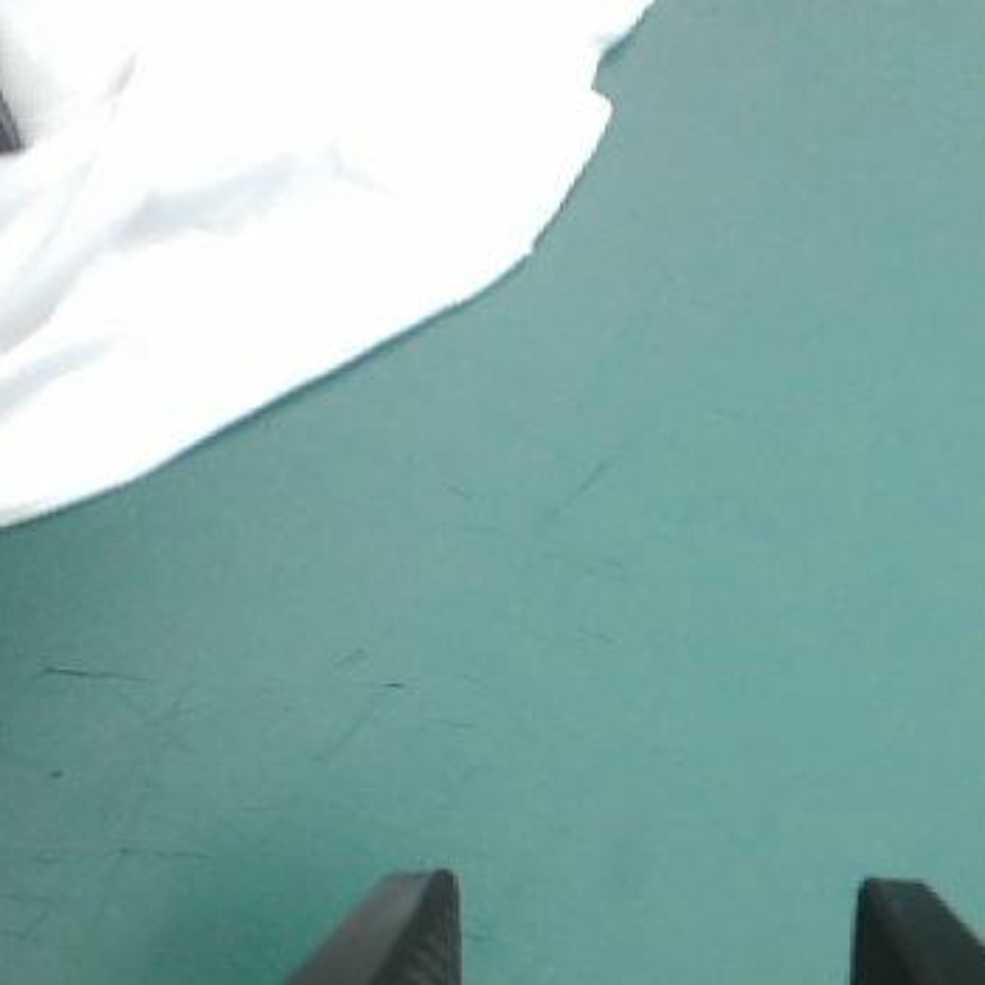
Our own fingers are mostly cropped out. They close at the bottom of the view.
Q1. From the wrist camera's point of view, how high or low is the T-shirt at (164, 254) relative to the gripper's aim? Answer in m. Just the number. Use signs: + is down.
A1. -0.031

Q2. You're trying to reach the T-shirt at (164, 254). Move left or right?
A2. left

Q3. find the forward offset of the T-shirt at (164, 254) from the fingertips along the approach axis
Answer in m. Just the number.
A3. 0.268

